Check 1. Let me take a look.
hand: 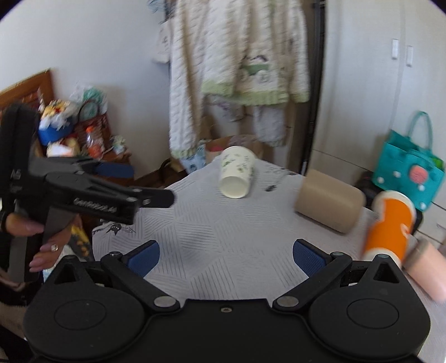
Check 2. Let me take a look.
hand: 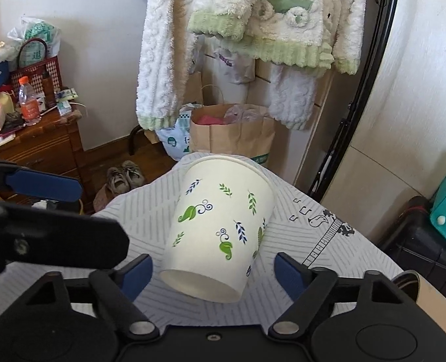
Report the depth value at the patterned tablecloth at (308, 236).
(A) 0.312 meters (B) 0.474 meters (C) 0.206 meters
C
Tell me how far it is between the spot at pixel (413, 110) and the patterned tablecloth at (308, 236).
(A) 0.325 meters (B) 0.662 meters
B
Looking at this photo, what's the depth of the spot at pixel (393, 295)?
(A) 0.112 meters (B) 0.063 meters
B
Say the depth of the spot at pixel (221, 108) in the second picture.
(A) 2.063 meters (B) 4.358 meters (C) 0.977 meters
C
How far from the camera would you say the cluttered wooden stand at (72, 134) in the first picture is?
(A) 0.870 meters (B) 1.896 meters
A
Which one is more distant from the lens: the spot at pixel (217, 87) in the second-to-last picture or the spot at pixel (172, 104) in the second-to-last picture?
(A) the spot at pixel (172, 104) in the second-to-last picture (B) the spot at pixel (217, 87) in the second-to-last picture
A
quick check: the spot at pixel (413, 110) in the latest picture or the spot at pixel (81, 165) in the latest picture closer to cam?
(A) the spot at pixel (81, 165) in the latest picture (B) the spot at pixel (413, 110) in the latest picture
B
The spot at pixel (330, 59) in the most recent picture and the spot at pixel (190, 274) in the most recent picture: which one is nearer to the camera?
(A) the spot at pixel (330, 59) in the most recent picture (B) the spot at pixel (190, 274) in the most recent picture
B
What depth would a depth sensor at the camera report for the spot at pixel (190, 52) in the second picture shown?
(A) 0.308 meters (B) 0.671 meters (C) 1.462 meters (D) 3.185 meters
B
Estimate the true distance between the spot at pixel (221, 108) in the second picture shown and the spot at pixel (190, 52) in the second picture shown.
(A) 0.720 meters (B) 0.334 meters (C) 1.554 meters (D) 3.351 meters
B
